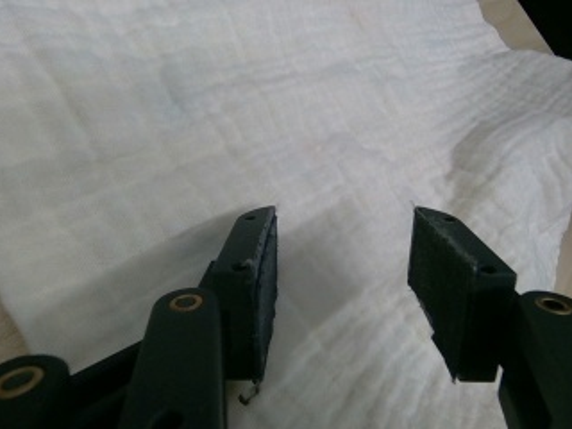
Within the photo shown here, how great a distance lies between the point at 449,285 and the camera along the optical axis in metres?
0.077

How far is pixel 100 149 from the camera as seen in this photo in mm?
106

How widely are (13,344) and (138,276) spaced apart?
0.027 metres

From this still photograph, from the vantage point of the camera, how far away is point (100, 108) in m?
0.110

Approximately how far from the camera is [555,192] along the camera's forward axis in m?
0.175

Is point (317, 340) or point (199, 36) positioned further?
point (199, 36)

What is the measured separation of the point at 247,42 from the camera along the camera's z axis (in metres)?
0.146

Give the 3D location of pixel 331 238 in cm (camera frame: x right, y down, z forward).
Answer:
(1.5, 0.8, 13.0)

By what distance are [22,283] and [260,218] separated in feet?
0.174

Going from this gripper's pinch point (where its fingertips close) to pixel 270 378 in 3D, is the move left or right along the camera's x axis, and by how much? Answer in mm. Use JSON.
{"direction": "left", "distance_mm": 21}

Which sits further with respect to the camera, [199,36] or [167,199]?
[199,36]

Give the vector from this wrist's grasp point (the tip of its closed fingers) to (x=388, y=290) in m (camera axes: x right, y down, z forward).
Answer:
(0.019, 0.019, 0.021)

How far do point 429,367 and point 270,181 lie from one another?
0.083 m

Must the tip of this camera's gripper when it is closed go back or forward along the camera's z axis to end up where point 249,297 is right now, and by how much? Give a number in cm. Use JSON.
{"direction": "back", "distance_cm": 4.2}

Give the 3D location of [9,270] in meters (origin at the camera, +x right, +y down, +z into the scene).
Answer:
(-0.059, 0.012, 0.087)

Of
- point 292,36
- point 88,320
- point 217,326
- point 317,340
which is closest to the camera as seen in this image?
point 217,326

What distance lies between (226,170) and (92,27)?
0.187 feet

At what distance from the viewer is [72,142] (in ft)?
0.338

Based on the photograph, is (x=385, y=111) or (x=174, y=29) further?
(x=385, y=111)

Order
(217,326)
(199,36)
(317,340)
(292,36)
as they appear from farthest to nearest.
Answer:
(292,36) → (199,36) → (317,340) → (217,326)

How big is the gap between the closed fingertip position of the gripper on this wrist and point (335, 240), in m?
0.018

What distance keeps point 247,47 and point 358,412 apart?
129 millimetres

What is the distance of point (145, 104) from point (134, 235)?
4.0cm

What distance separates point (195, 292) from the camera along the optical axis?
6.9cm

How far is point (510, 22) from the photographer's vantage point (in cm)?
28.4

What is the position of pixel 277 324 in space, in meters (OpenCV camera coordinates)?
(-0.002, 0.031, 0.110)

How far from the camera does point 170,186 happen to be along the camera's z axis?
0.111 metres
